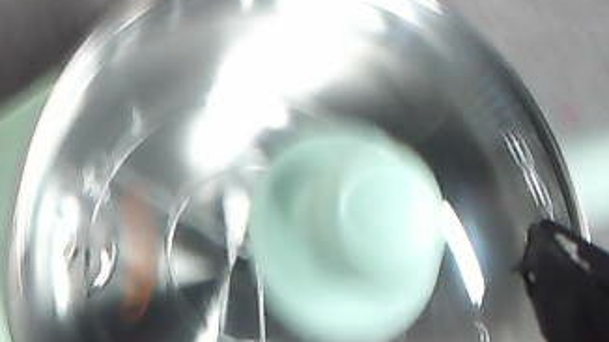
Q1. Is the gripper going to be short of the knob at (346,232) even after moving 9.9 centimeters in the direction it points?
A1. No

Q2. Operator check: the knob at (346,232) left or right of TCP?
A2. Right

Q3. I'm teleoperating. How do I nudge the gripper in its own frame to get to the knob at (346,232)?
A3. Right by 2.2 centimeters, down by 2.9 centimeters, forward by 5.1 centimeters

